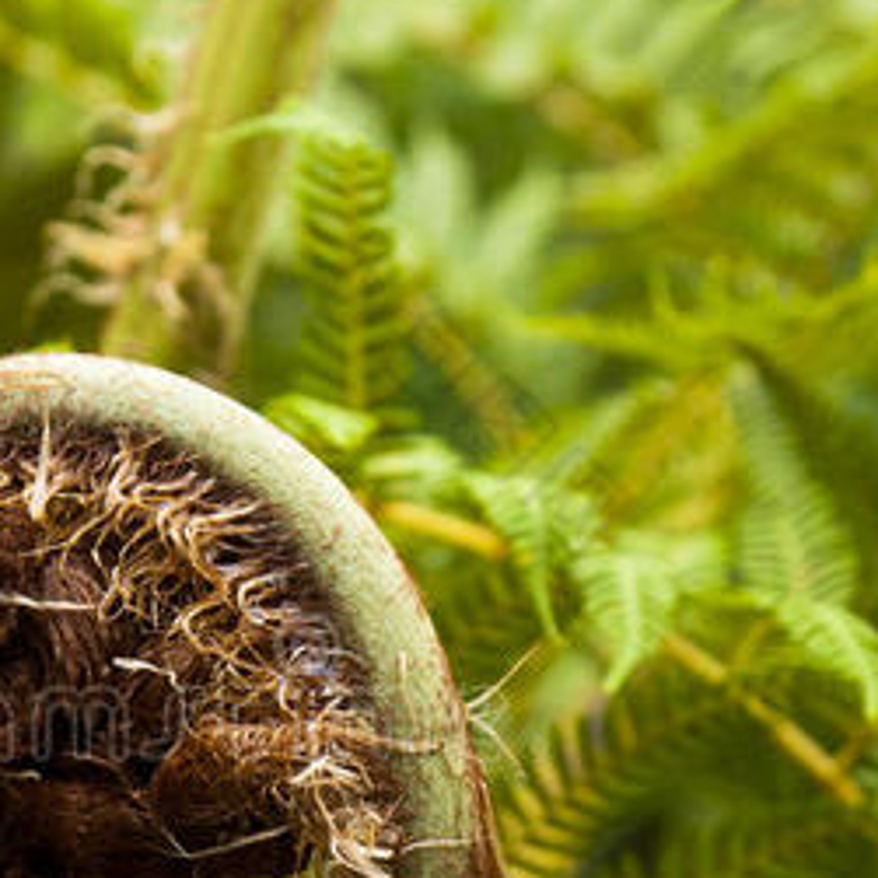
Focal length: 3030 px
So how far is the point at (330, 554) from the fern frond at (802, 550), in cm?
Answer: ~22cm.
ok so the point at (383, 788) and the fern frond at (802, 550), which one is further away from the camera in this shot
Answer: The fern frond at (802, 550).
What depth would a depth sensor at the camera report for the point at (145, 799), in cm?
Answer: ~50cm.
